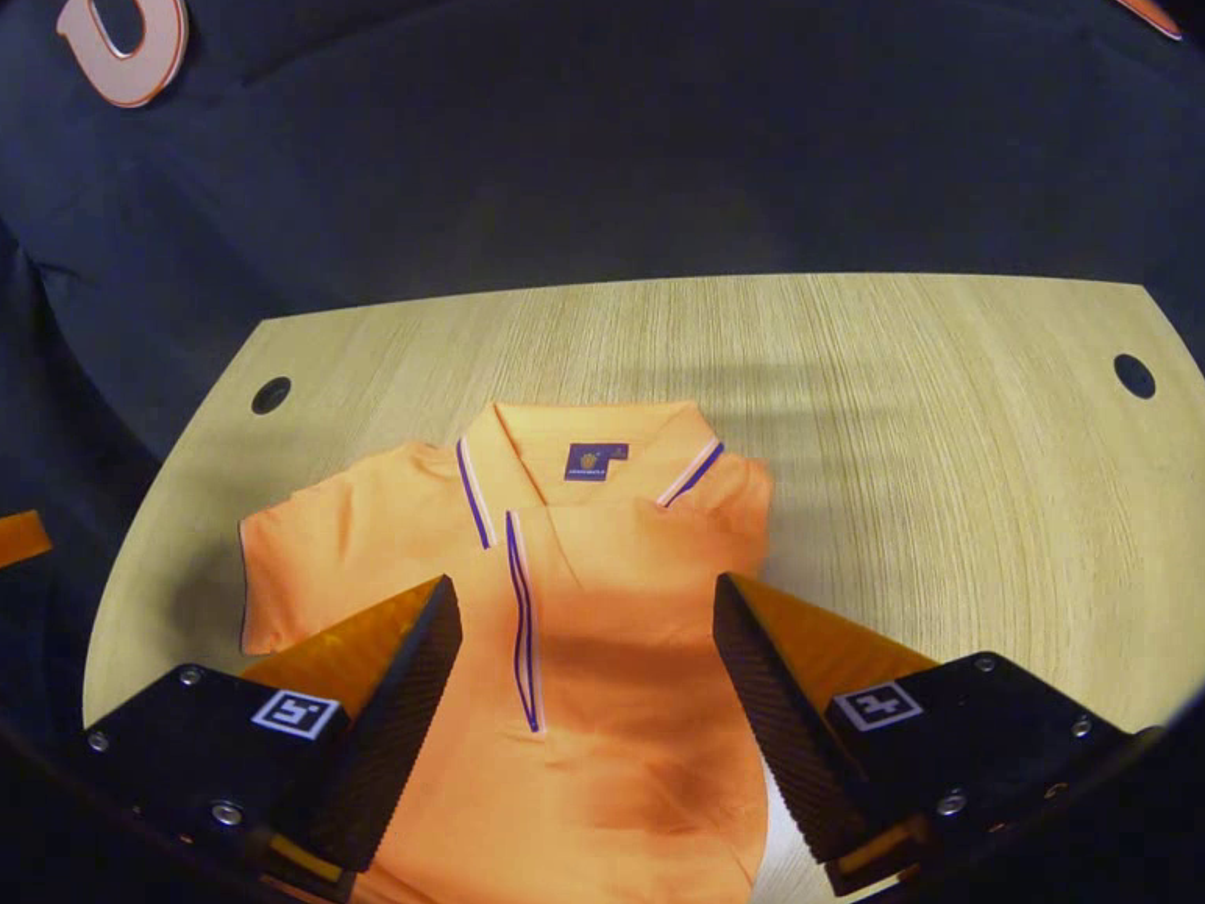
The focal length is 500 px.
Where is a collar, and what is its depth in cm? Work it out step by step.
Location: (517, 437)
Edges: (463, 482), (707, 424)
Apparent size = sqrt((707 - 463)^2 + (482 - 424)^2) = 251 px
Real size: about 16.2 cm
Depth = focal length * real size / apparent size = 500 * 16.2 / 251 = 32.3 cm
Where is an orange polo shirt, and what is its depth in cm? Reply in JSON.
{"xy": [565, 484], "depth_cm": 30.9}
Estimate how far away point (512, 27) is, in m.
0.239
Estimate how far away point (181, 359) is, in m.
0.546
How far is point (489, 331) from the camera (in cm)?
44.2
